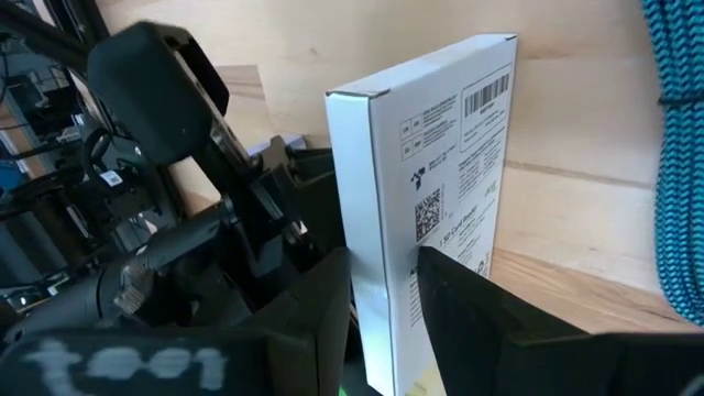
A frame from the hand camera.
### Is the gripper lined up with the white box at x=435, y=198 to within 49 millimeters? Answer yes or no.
yes

